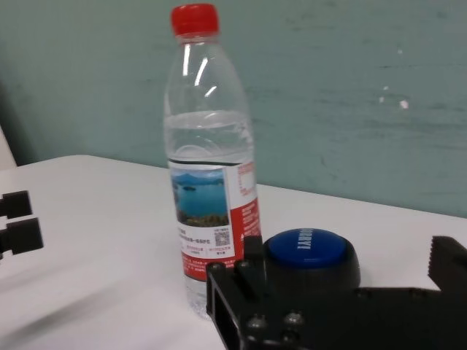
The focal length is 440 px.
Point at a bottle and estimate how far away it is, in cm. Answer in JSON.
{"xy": [208, 133], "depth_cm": 29.2}
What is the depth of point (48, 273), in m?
0.435
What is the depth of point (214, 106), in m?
0.295
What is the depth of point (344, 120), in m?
0.558
